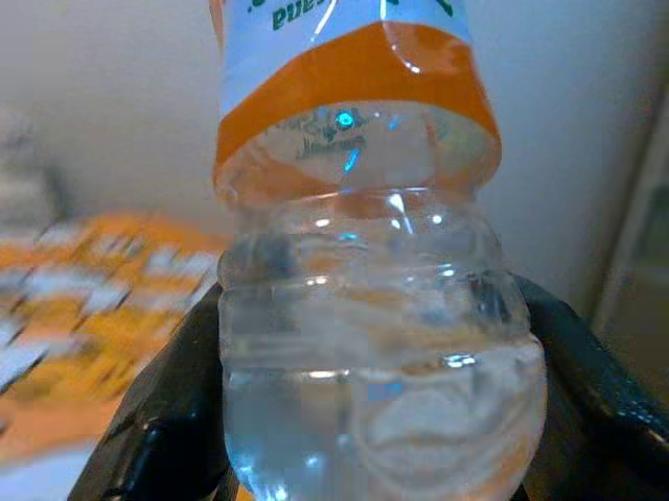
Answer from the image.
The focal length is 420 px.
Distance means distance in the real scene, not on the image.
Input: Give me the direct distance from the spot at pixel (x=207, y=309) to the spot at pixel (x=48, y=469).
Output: 372 mm
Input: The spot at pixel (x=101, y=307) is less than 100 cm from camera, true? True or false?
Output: True
